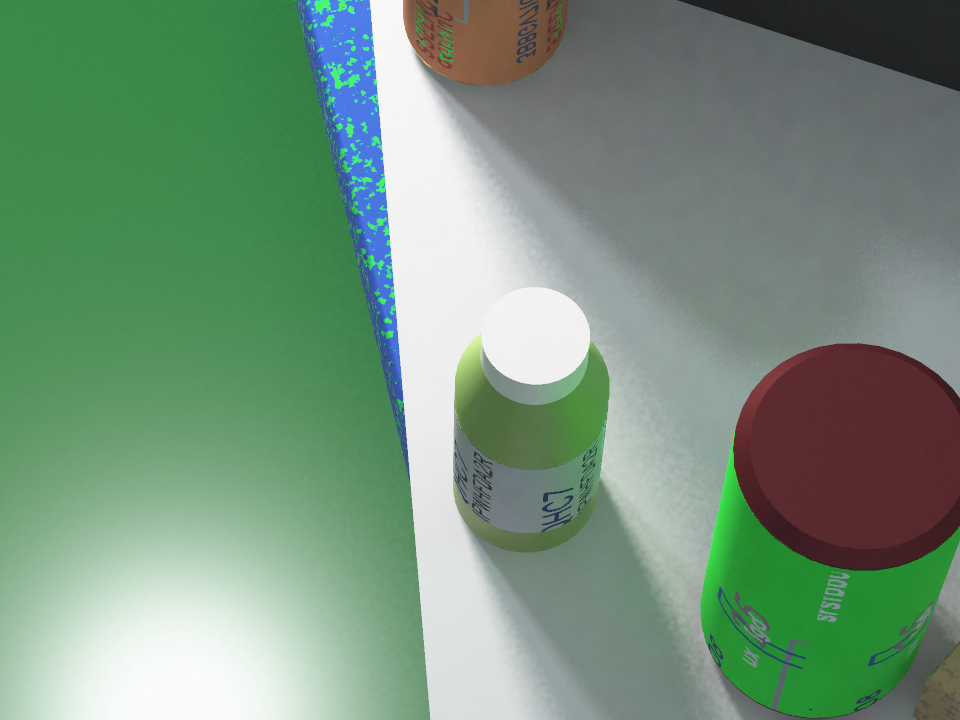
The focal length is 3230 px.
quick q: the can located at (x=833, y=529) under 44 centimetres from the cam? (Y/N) N
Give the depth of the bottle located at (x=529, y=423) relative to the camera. 90.0 centimetres
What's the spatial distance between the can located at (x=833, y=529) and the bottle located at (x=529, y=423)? 10.1 centimetres
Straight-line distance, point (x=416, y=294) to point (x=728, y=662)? 15.8 centimetres
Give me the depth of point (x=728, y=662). 93.9 centimetres
